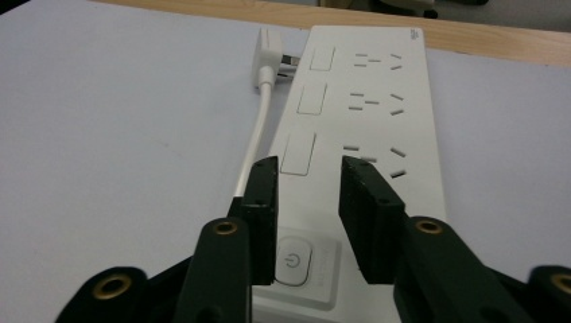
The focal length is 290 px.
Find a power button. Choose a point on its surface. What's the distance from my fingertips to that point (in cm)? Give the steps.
Where the fingertips would meet: pixel (308, 178), depth ≈ 11.2 cm
Power button: pixel (294, 248), depth ≈ 11.9 cm
Forward = object depth - fingertip depth = 11.9 - 11.2 = 0.7 cm
Right of the fingertips ≈ -0.5 cm
Down from the fingertips ≈ 2.9 cm
Straight-line distance = √(forward² + right² + down²) = √(0.7² + (-0.5)² + 2.9²) = 3.0 cm
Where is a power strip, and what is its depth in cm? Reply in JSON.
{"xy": [357, 112], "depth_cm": 16.8}
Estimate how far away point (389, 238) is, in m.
0.07
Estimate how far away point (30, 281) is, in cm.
14.7
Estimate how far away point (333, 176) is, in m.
0.14
